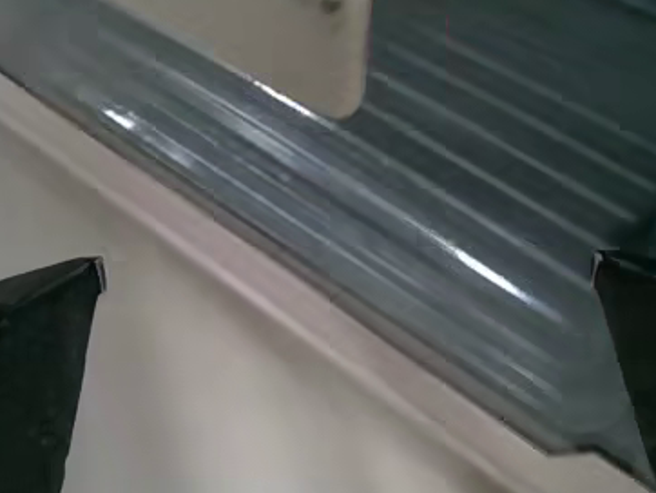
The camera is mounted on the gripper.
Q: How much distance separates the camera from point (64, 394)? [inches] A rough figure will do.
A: 3 in or so.
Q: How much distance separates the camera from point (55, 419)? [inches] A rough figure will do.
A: 3 in or so.
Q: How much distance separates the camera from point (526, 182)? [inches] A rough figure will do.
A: 9 in or so.
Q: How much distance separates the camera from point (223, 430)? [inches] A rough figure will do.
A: 9 in or so.
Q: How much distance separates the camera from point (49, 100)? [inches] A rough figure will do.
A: 9 in or so.
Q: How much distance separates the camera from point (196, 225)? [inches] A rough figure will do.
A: 8 in or so.
